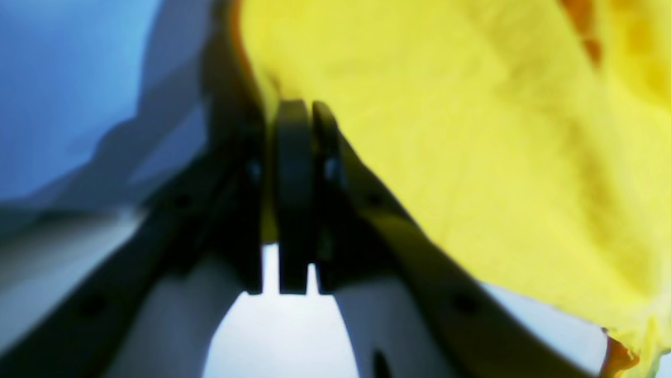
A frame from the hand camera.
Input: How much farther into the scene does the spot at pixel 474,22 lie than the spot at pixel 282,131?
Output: 6.3 centimeters.
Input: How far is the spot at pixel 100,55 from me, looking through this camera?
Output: 9.8 centimeters.
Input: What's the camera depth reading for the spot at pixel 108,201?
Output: 10.9 centimeters.
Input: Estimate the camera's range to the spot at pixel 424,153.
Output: 16.9 centimeters.
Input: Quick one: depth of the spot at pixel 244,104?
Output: 12.7 centimeters.
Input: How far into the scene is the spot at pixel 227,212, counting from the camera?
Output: 8.8 centimeters.
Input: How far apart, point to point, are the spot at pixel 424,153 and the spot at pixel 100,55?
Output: 11.3 centimeters.
